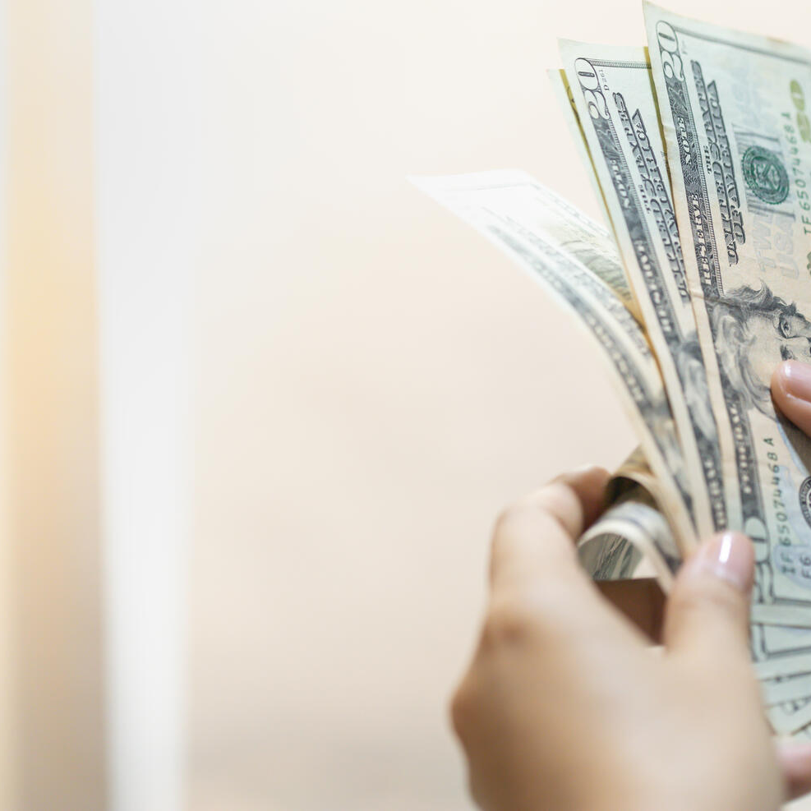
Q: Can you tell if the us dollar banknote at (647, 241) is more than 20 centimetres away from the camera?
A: yep
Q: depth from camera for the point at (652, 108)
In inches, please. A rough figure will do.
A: 11 inches
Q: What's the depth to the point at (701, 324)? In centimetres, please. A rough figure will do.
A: 26 centimetres
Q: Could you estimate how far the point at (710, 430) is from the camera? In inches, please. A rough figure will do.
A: 10 inches
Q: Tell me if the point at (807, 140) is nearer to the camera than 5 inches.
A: nope
